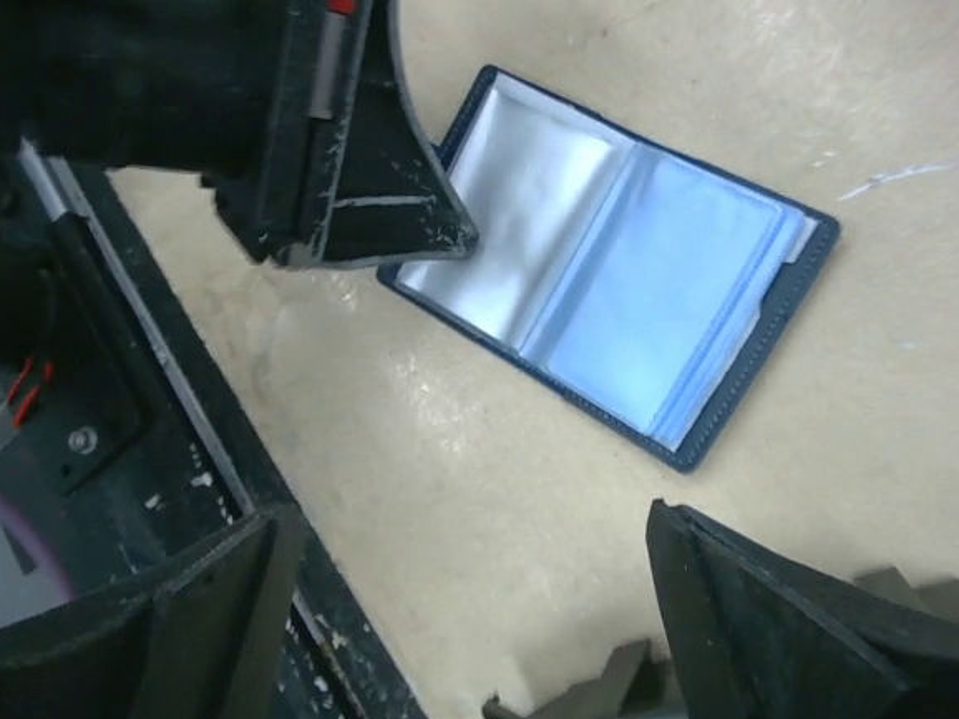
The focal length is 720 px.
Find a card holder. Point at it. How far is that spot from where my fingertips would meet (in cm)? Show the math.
Where the fingertips would meet: pixel (472, 531), depth ≈ 14.6 cm
Card holder: pixel (639, 274), depth ≈ 27.8 cm
Ahead = object depth − fingertip depth = 27.8 − 14.6 = 13.2 cm
Right of the fingertips ≈ 6.2 cm
Down from the fingertips ≈ -6.6 cm
Straight-line distance = √(ahead² + right² + down²) = √(13.2² + 6.2² + (-6.6)²) = 16.0 cm
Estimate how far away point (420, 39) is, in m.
0.32
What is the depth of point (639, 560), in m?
0.28
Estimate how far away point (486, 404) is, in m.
0.30
